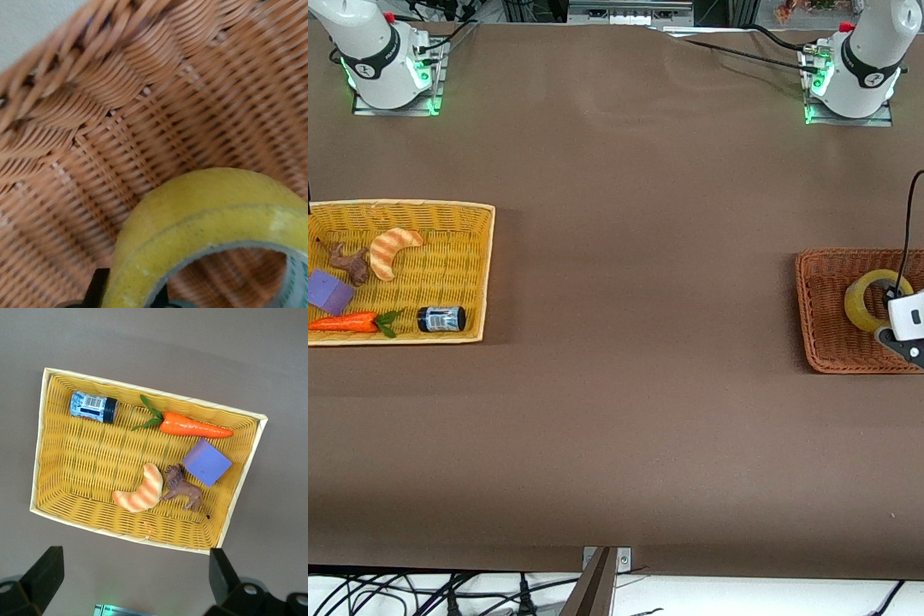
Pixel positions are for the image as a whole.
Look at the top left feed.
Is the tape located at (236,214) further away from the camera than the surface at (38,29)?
no

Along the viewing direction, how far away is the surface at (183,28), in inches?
4.9 in

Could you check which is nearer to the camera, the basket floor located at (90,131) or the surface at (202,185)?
the surface at (202,185)

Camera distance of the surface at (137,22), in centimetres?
9.9 cm

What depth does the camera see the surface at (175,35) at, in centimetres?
12.8 cm

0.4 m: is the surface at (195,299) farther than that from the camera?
no

